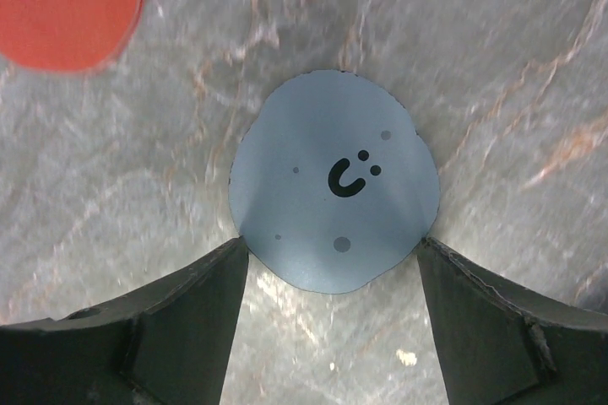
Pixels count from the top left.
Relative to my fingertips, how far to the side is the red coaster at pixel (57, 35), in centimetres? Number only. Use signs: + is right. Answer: -10.2
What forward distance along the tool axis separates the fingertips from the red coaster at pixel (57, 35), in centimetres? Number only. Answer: 5.1
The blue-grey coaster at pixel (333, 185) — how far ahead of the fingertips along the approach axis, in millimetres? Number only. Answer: 15
